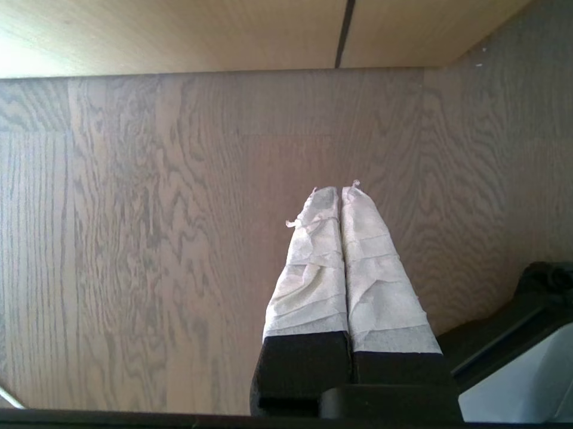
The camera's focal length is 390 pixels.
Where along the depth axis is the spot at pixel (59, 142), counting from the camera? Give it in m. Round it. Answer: That's 0.57 m.
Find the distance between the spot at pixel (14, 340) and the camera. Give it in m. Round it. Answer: The depth is 0.62 m.
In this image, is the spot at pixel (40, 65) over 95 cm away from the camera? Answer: No
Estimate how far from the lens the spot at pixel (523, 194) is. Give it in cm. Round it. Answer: I'd say 55 cm.
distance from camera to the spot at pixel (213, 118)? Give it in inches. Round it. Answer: That's 22 in.
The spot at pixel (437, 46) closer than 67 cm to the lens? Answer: Yes
